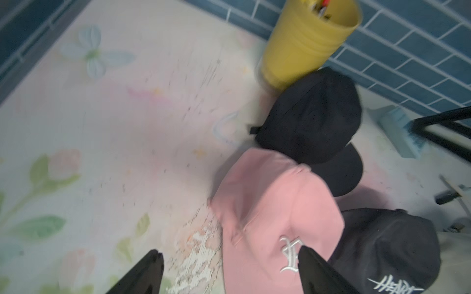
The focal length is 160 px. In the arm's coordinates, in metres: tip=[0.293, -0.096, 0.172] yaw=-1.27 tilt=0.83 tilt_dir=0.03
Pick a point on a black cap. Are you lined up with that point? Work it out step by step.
Black cap: at (310, 114)
Going straight down, the gripper lands at: (198, 228)
Gap right in the image ≈ 0.151 m
Gap up in the image ≈ 0.156 m
Image right, in the arm's axes = (cos(yaw), sin(yaw)) = (cos(-1.27), sin(-1.27)) = (0.296, -0.955)
Image up, in the arm's axes = (-sin(yaw), cos(yaw)) = (0.955, 0.296)
Move = gap right × image right + gap up × image up = 0.151 × (0.296, -0.955) + 0.156 × (0.955, 0.296) = (0.194, -0.098) m
Target = tip + move = (0.293, -0.096) + (0.194, -0.098) = (0.487, -0.194) m
Length of the move = √(0.194² + (-0.098)²) = 0.217 m
Lined up (within 0.02 m)? 0.217 ≥ 0.02, so no
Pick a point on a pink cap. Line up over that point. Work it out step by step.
Pink cap: at (268, 203)
Going straight down, the gripper lands at: (198, 228)
Gap right in the image ≈ 0.079 m
Gap up in the image ≈ 0.032 m
Image right, in the arm's axes = (cos(yaw), sin(yaw)) = (cos(-1.27), sin(-1.27)) = (0.296, -0.955)
Image up, in the arm's axes = (-sin(yaw), cos(yaw)) = (0.955, 0.296)
Move = gap right × image right + gap up × image up = 0.079 × (0.296, -0.955) + 0.032 × (0.955, 0.296) = (0.054, -0.066) m
Target = tip + move = (0.293, -0.096) + (0.054, -0.066) = (0.347, -0.162) m
Length of the move = √(0.054² + (-0.066)²) = 0.085 m
Lined up to begin with (within 0.02 m)? 0.085 ≥ 0.02, so no
